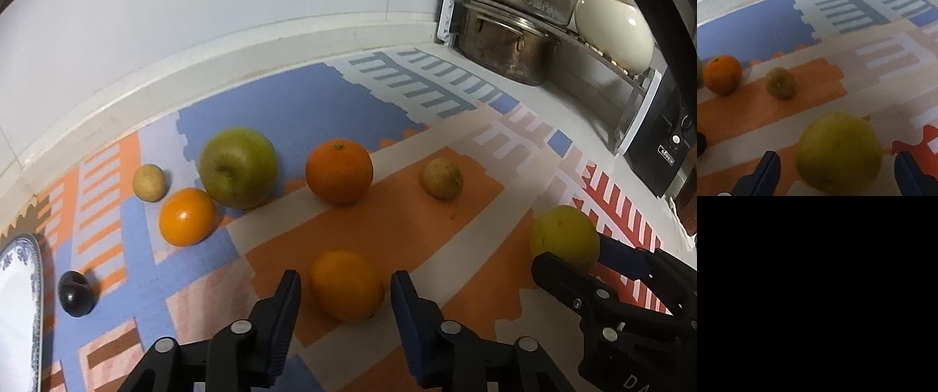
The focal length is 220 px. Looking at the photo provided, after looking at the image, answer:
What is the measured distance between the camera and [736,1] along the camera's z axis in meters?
0.361

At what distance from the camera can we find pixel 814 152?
11.0 cm

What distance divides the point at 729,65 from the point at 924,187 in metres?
0.188

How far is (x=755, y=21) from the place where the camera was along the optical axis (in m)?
0.307

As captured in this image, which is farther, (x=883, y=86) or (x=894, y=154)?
(x=883, y=86)

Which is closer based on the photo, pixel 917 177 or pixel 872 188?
pixel 917 177

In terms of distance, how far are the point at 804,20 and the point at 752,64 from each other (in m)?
0.099

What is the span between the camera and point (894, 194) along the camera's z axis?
4.83 inches

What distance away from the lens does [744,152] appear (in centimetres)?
16.1

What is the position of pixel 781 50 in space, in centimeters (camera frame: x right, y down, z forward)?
(-4.2, -5.3, 24.4)

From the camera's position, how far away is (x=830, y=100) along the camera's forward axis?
182 mm

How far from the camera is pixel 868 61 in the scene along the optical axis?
0.208 m

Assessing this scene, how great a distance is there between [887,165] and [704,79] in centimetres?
18.3

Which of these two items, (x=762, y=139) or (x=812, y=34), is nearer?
(x=762, y=139)

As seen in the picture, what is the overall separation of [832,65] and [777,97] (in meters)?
0.063

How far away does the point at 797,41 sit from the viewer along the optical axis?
0.251 metres

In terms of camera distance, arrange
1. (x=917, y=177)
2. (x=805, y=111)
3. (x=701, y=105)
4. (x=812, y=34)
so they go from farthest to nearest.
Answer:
1. (x=812, y=34)
2. (x=701, y=105)
3. (x=805, y=111)
4. (x=917, y=177)

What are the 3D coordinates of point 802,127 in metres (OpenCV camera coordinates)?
(-0.011, 0.023, 0.169)

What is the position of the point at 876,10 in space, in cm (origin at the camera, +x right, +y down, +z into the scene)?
(8.0, -12.1, 27.8)

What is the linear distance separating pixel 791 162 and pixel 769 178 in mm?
52

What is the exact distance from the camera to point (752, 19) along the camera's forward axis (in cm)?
31.6

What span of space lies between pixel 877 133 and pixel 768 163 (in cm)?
8.6

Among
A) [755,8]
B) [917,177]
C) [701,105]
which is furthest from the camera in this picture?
[755,8]
